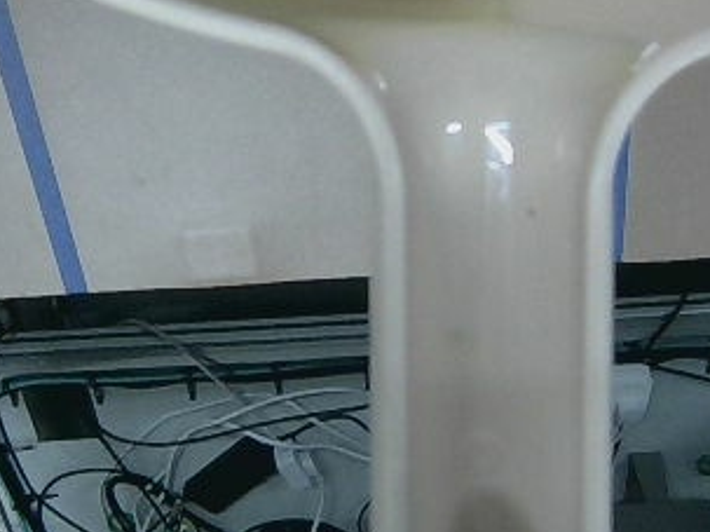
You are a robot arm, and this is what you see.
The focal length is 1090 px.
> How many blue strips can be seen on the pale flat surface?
Two blue strips
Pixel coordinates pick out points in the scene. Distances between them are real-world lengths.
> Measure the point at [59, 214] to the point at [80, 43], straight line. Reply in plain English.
Going straight from the point at [59, 214] to the point at [80, 43] covers 7.9 cm.
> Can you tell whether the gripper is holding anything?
It isn't clear, because a glossy off-white piece with raised edges fills the middle of the view and no fingers can be seen gripping it.
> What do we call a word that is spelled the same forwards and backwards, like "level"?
A word that reads the same in both directions is called a palindrome.
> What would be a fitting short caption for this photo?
Glossy off-white piece above tangled cables
